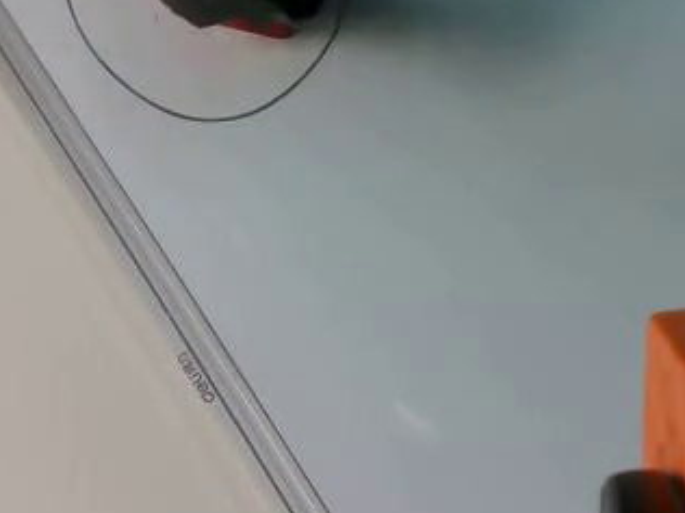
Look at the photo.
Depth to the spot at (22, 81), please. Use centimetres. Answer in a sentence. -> From the viewpoint of this photo, the spot at (22, 81) is 54.7 cm away.
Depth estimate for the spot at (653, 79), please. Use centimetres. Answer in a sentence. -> The depth of the spot at (653, 79) is 53.8 cm.
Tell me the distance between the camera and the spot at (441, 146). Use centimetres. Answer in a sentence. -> In this image, the depth of the spot at (441, 146) is roughly 52.5 cm.
